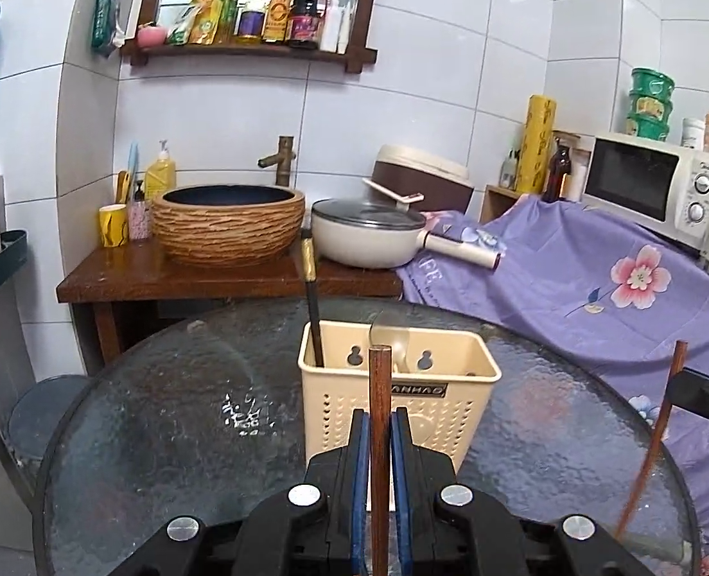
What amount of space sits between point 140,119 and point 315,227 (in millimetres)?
684

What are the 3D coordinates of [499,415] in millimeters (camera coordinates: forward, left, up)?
(467, -187, -163)

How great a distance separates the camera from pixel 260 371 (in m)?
0.518

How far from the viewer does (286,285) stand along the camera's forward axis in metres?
0.826

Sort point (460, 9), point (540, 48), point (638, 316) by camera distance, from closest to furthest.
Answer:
point (638, 316), point (460, 9), point (540, 48)

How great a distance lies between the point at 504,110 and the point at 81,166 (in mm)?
1382

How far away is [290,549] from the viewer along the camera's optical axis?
63 millimetres

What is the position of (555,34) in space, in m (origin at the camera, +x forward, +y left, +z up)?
(1.170, -0.762, 1.023)

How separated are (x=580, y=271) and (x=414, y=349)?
79.6cm

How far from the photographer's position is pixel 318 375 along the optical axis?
0.843 ft

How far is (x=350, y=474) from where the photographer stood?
88 millimetres

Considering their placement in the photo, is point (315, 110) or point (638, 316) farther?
point (315, 110)

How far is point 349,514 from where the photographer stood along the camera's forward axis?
7.4 centimetres

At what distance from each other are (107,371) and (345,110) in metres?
1.023

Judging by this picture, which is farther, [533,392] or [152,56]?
[152,56]

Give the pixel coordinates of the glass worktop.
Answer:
(158, 419)

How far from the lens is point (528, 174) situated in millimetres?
1214

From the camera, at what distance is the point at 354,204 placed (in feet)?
3.297

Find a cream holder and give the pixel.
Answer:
(345, 400)
